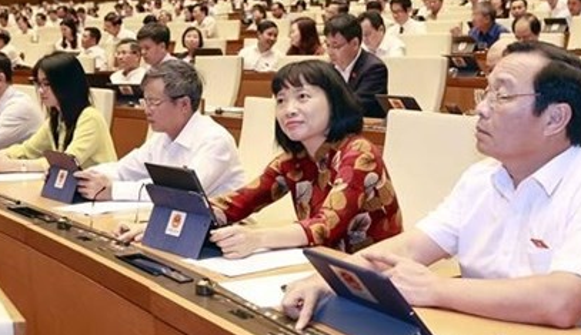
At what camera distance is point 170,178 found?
1.78 m

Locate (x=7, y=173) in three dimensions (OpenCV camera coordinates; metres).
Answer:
(-1.02, 0.02, 2.88)

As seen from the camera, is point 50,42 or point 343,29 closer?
point 343,29

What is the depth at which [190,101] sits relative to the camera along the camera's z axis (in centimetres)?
254

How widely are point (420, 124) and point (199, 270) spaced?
2.91 feet

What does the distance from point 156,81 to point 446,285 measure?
1376mm

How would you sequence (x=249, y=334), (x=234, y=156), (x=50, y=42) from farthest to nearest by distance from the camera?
(x=50, y=42)
(x=234, y=156)
(x=249, y=334)

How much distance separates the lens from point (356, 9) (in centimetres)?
1061

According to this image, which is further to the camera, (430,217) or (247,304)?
(430,217)

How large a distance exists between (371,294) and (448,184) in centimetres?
104

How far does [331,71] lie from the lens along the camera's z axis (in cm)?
198

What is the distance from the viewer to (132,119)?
4672 mm

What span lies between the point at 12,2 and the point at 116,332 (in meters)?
18.2

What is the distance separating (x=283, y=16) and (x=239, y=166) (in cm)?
808

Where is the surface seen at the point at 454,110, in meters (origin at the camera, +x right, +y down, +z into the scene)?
(0.67, -0.23, 3.34)

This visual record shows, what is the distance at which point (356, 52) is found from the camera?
3.99 m

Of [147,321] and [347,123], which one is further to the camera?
[347,123]

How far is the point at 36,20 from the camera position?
12.4 meters

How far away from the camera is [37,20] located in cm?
1203

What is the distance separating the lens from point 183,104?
8.27 feet

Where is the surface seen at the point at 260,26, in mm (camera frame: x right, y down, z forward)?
(-245, -1153, 6601)

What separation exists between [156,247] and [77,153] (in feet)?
4.18

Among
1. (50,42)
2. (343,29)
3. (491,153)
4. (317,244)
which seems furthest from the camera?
(50,42)
